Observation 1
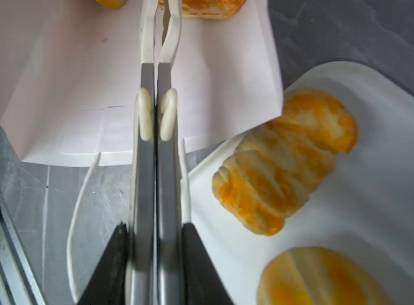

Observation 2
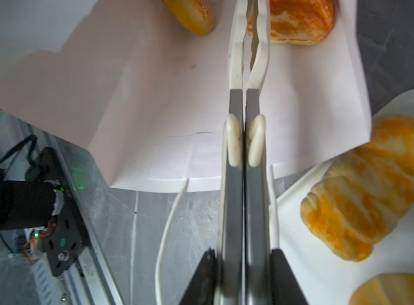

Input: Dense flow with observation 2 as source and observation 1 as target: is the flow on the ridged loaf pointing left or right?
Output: left
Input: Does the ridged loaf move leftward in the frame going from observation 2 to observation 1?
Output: yes
